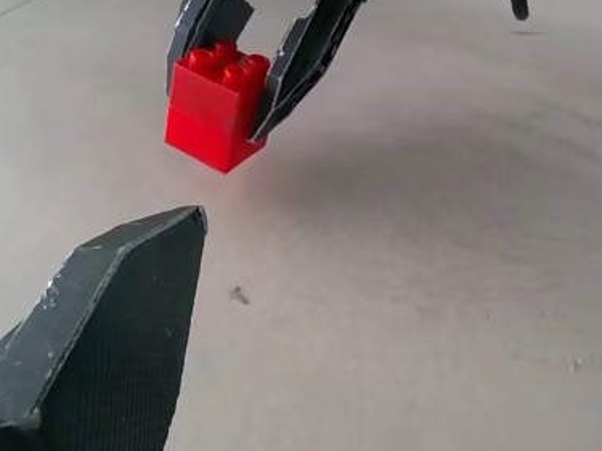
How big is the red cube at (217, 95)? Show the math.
Actual size ≈ 5.2 cm
Endpoints: (211, 168), (222, 43)
Size in the image = √((222 − 211)² + (168 − 43)²) = 125 px
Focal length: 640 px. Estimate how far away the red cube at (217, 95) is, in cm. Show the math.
Distance = focal length × actual size ÷ size in the image = 640 × 5.2 ÷ 125 = 26.6 cm
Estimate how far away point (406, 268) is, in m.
0.248
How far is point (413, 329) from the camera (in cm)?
22.7
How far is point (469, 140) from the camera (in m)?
0.319
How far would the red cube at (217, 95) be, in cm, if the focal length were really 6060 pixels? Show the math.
Distance = focal length × actual size ÷ size in the image = 6060 × 5.2 ÷ 125 = 252.1 cm
